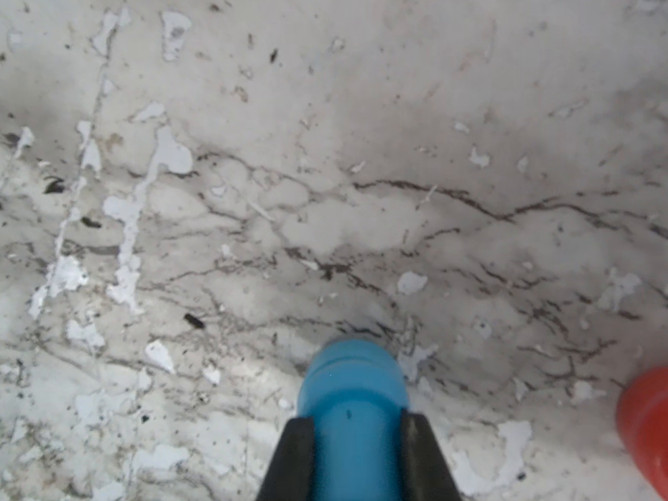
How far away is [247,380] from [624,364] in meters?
0.093

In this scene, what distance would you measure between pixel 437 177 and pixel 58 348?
0.103 m

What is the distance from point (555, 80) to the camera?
0.307ft

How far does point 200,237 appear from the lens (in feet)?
0.360

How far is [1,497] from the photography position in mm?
137

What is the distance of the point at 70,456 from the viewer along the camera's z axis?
13.1cm

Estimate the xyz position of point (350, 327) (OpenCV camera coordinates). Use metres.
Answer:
(0.004, 0.017, 0.114)

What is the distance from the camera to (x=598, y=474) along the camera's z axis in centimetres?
12.2

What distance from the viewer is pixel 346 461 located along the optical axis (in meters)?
0.082

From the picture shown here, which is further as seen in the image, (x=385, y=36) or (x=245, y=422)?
(x=245, y=422)

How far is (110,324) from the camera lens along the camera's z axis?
0.388 feet

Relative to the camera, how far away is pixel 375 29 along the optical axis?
0.093 m

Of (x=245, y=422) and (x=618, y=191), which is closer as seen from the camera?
(x=618, y=191)

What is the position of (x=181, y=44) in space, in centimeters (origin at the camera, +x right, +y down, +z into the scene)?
(-3.4, -4.3, 9.6)

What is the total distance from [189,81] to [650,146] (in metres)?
0.103

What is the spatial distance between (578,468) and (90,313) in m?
0.129

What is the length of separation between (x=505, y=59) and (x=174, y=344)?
0.101 metres

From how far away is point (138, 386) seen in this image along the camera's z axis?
0.123 m

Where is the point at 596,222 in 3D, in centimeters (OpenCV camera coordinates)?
(6.0, -0.6, 10.2)
